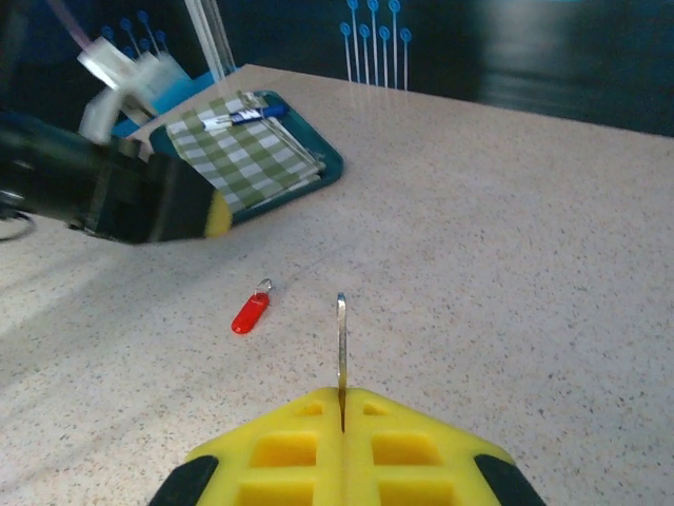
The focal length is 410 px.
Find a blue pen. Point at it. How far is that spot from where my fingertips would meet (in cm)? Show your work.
Where the fingertips would meet: pixel (344, 410), depth: about 9.3 cm
Blue pen: pixel (275, 111), depth: about 64.4 cm
Forward = object depth - fingertip depth = 64.4 - 9.3 = 55.1 cm
Right of the fingertips: about -10.0 cm
Down from the fingertips: about -26.3 cm
Straight-line distance = sqrt(forward^2 + right^2 + down^2) = sqrt(55.1^2 + (-10.0)^2 + (-26.3)^2) = 61.9 cm
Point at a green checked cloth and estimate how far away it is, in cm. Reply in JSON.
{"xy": [254, 162], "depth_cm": 56.7}
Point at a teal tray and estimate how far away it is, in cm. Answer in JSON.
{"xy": [293, 121], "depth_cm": 62.8}
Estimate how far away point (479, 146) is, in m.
0.538
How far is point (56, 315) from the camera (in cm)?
43.2
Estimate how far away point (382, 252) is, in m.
0.431
